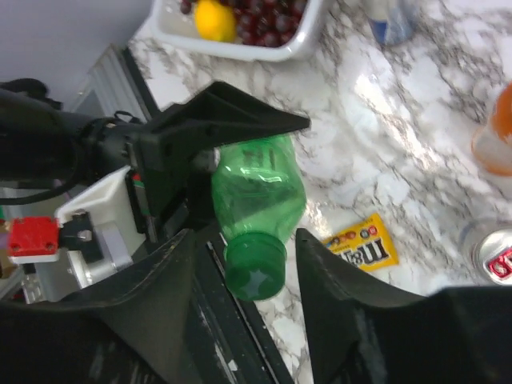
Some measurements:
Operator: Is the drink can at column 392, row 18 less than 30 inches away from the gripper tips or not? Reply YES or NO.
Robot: YES
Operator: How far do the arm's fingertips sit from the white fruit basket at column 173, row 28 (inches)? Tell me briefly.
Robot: Close to 17.6 inches.
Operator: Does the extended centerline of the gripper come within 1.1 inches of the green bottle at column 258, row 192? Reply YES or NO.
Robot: YES
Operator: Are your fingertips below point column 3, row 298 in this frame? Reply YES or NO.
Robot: NO.
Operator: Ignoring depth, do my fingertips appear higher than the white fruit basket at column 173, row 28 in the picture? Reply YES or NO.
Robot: NO.
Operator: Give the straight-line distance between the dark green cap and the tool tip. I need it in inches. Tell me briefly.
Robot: Around 0.4 inches to the dark green cap.
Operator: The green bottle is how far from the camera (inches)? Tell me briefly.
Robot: The depth is 7.2 inches.
